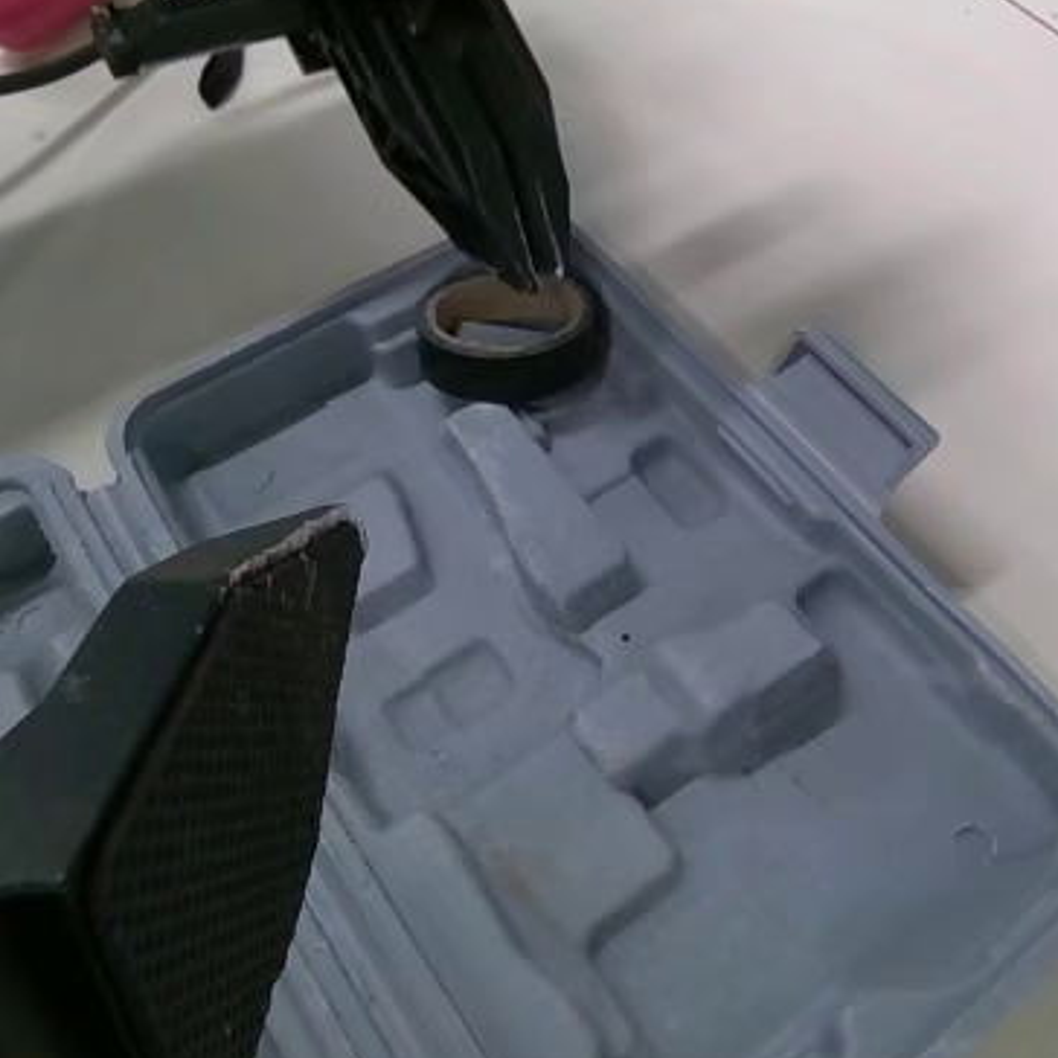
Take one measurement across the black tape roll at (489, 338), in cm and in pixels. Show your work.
True span ≈ 4.3 cm
Edges: (419, 334), (605, 347)
Span in pixels = sqrt((605 - 419)^2 + (347 - 334)^2) = 186 px
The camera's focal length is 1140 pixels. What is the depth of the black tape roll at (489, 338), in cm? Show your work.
Distance from the camera = focal length * true span / span in pixels = 1140 * 4.3 / 186 = 26.4 cm
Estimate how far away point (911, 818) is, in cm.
21.0
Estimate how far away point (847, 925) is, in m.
0.200
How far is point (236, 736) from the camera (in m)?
0.073
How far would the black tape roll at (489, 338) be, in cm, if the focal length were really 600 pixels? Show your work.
Distance from the camera = focal length * true span / span in pixels = 600 * 4.3 / 186 = 13.9 cm
